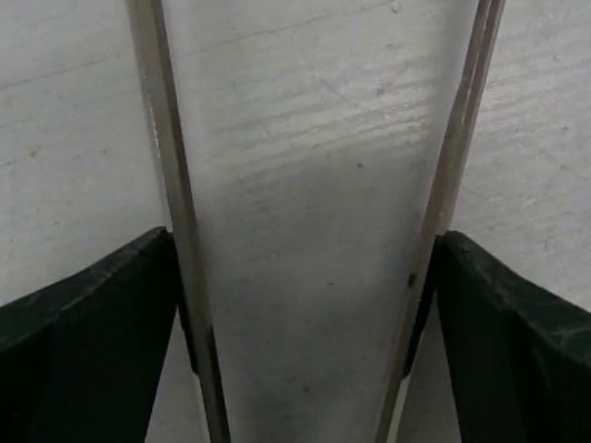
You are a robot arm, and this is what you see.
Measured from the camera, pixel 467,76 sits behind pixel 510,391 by 61 mm.
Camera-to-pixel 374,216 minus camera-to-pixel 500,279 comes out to 46 mm.
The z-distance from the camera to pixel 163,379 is 160 mm.
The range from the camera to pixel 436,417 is 154 mm.
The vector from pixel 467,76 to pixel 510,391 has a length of 87 mm.
